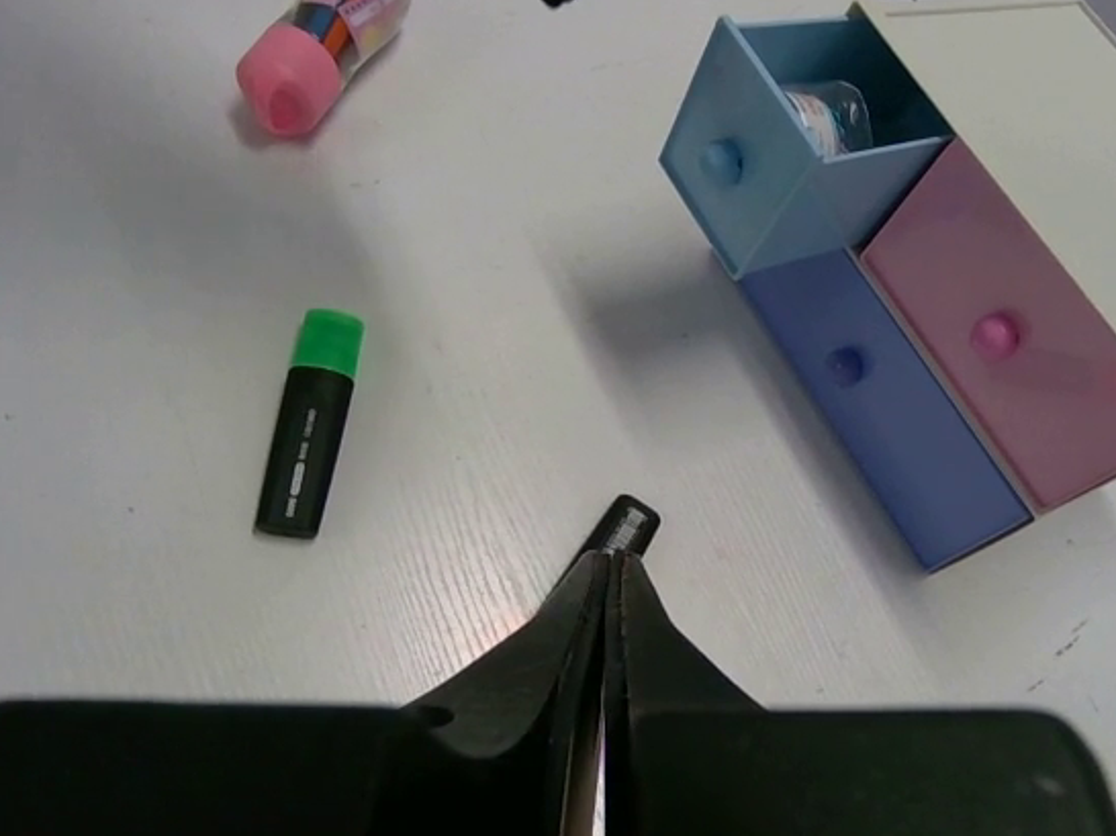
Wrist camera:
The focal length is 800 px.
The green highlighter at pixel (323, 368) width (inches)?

1.0 in wide.

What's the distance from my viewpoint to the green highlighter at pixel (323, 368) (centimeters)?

34.5 cm or so.

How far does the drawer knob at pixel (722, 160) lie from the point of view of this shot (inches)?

13.1 in, roughly.

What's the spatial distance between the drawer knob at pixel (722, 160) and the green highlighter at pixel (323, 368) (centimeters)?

19.1 cm

